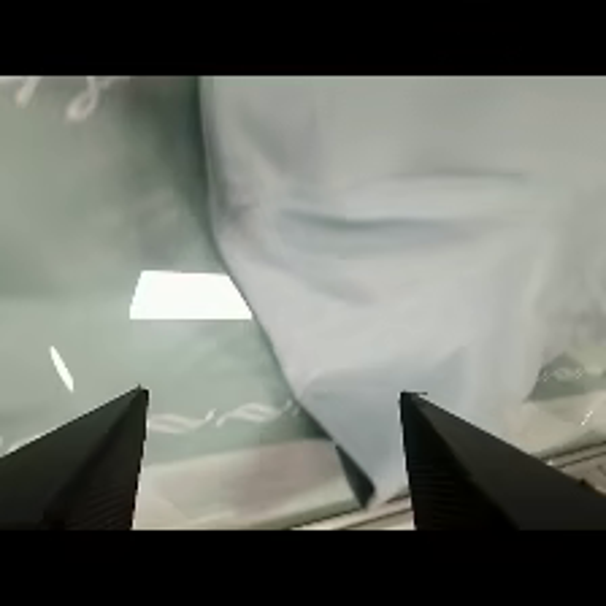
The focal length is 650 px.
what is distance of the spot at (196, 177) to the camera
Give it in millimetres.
About 187 millimetres from the camera.
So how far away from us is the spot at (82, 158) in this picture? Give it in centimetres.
I'd estimate 16.7 centimetres.
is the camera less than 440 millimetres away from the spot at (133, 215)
Yes
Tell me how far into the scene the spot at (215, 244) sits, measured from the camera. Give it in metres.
0.205 metres from the camera.
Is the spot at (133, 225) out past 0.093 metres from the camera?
Yes
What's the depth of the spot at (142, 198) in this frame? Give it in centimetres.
That's 18.3 centimetres.
